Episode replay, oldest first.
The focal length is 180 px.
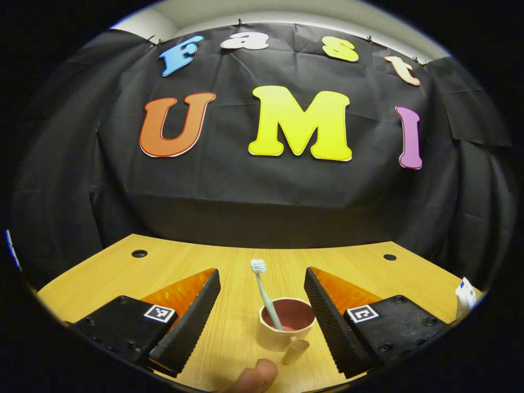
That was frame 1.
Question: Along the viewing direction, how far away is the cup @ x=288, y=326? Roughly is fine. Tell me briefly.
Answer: It's 8 inches away.

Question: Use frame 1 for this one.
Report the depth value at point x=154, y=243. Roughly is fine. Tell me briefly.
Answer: Depth: 19 inches.

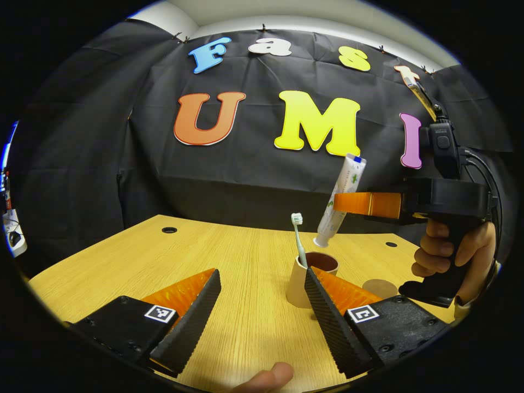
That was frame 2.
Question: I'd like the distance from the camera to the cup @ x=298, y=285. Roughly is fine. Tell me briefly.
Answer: 9 inches.

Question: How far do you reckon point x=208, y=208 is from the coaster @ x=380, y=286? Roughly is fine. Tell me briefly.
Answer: Roughly 25 inches.

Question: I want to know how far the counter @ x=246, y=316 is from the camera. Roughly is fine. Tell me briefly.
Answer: The counter @ x=246, y=316 sits about 8 inches away.

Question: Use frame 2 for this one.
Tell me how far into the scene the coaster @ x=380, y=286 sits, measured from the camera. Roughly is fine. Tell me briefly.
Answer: 11 inches or so.

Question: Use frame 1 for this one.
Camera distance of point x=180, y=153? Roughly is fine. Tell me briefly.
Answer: Somewhere near 21 inches.

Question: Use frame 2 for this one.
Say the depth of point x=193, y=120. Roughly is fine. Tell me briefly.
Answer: Its depth is about 24 inches.

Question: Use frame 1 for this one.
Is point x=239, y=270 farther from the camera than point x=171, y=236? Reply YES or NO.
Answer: NO

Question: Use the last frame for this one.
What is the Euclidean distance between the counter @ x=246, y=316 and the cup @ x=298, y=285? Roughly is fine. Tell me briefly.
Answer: Just about 4 inches.

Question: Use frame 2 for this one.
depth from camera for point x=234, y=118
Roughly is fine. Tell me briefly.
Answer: About 24 inches.

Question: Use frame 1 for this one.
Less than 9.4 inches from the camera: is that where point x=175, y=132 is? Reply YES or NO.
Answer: NO

